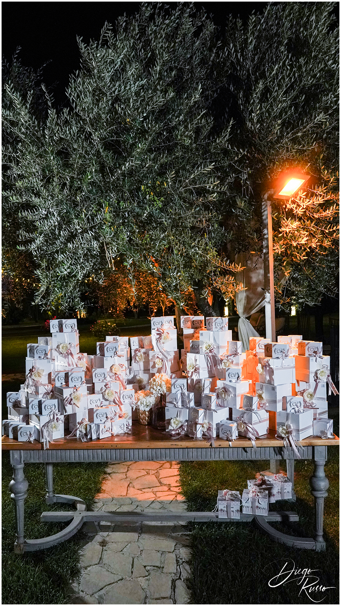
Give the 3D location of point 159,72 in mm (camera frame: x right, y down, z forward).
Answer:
(-108, -2287, 3770)

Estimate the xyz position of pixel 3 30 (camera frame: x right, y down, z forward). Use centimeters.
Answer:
(-194, -317, 442)

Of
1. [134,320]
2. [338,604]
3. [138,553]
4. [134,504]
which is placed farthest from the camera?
[134,320]

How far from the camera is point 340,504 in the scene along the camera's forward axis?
12.0 ft

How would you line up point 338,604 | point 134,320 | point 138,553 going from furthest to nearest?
1. point 134,320
2. point 138,553
3. point 338,604

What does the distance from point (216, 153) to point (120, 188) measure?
1.10m

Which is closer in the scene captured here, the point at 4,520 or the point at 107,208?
the point at 107,208

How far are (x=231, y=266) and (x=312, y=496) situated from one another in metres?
2.96

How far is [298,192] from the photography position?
4.01 metres

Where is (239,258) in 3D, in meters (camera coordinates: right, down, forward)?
(0.92, -0.59, 5.06)

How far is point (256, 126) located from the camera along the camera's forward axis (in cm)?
367

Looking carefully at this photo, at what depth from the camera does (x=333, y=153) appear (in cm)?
394

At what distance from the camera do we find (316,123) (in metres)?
3.68

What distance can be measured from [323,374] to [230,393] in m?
0.84

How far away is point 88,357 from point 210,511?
2111 millimetres

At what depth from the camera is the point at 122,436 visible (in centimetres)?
344

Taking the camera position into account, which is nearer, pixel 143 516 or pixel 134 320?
pixel 143 516

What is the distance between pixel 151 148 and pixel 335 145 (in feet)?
6.25

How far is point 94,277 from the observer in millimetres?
3822

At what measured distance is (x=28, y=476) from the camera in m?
5.31

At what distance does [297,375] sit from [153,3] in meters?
4.25

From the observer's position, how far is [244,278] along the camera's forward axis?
517 cm

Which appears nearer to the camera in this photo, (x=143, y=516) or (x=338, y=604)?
(x=338, y=604)
